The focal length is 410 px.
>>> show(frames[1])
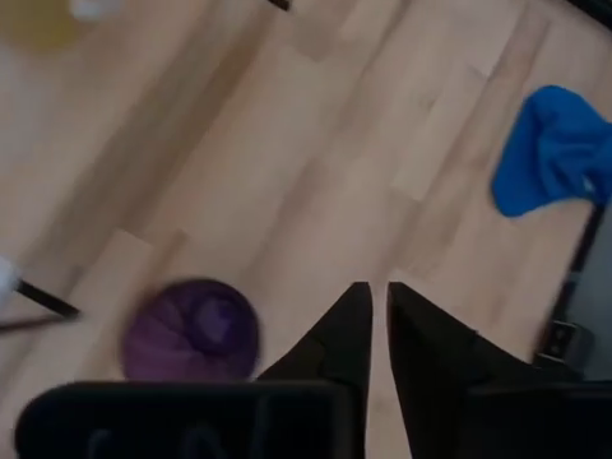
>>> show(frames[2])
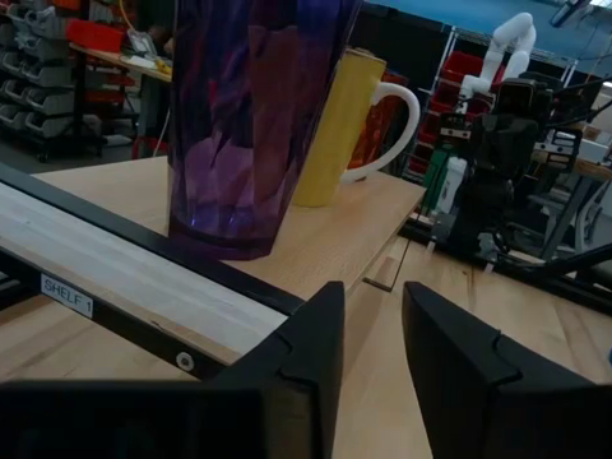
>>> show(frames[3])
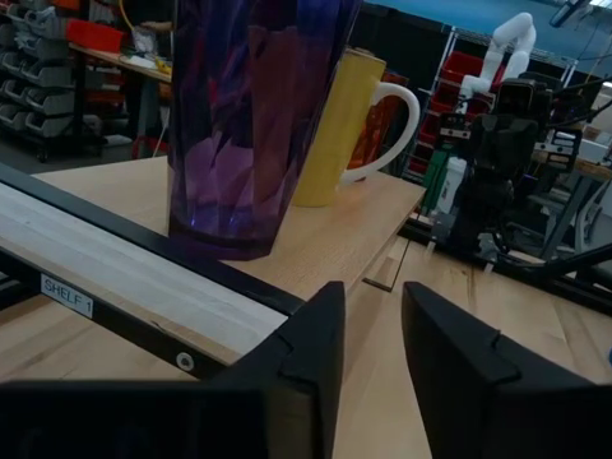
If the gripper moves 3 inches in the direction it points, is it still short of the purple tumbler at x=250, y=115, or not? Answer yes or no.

yes

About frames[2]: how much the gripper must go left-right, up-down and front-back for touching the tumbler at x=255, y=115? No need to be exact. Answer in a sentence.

To touch the tumbler at x=255, y=115, the robot must shift its gripper 2 inches left, 2 inches up and 4 inches forward.

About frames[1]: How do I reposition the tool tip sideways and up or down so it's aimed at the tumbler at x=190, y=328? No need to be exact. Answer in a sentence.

To aim the arm at the tumbler at x=190, y=328, jog it 6 inches left and 7 inches down.

